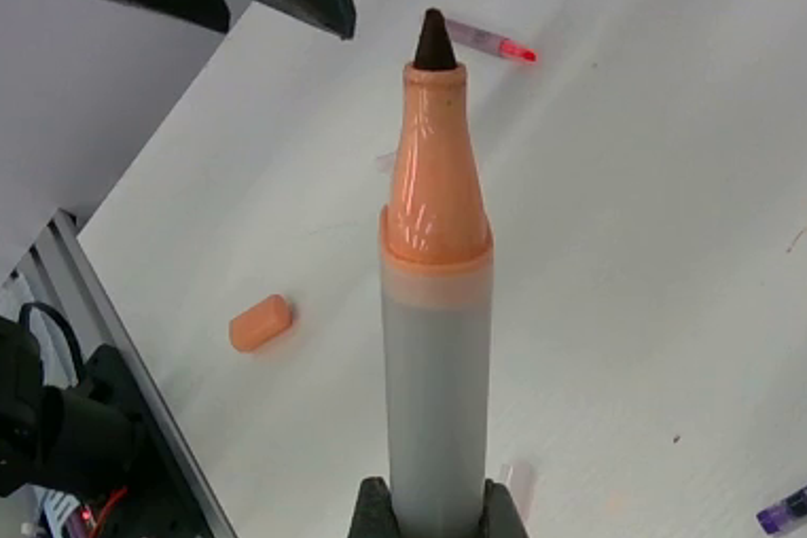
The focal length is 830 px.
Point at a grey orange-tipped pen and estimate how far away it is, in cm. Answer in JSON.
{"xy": [435, 227], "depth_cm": 9.4}
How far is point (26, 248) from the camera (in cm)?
75.3
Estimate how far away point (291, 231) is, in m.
0.541
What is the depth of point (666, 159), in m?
0.396
